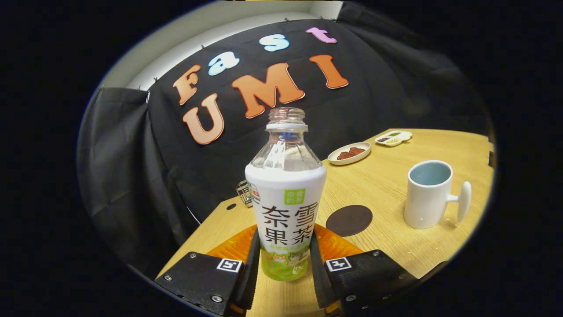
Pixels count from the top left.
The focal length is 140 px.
What's the depth of the bottle located at (286, 193) in this frame?
Answer: 84 mm
Depth ordering question: the surface at (326, 112) in front of the table located at (396, 185) relative to the camera? (Y/N)
Answer: N
What is the Euclidean distance between the bottle located at (286, 193) and the surface at (330, 102)?
Answer: 736 mm
Tell me how far into the scene the surface at (276, 229) sits, measured from the camera.
Answer: 97 mm
Which is further into the scene, the surface at (330, 102) or the surface at (372, 147)?
Answer: the surface at (330, 102)
Report the depth value at the surface at (290, 270).
Answer: 115 mm
